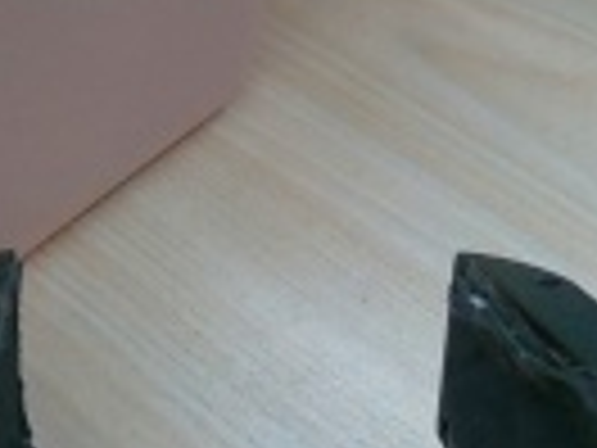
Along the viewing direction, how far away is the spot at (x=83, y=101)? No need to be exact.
16 cm
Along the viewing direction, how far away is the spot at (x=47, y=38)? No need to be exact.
14 cm
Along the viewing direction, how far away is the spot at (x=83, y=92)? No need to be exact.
16 cm
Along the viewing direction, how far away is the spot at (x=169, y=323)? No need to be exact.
17 cm
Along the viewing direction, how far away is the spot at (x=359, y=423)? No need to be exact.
17 cm
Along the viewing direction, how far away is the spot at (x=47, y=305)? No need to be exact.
17 cm
